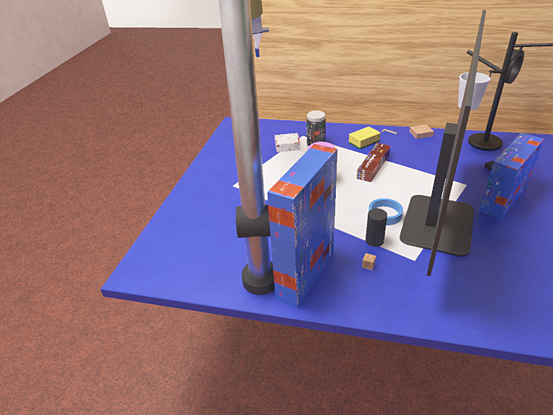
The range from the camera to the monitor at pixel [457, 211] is 116.4 centimeters.
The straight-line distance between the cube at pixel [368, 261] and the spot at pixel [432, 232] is 21.4 centimeters.
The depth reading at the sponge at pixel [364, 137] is 146.3 centimeters.
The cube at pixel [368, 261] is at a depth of 100.9 centimeters.
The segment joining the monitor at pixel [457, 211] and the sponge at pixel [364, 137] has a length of 43.3 centimeters.
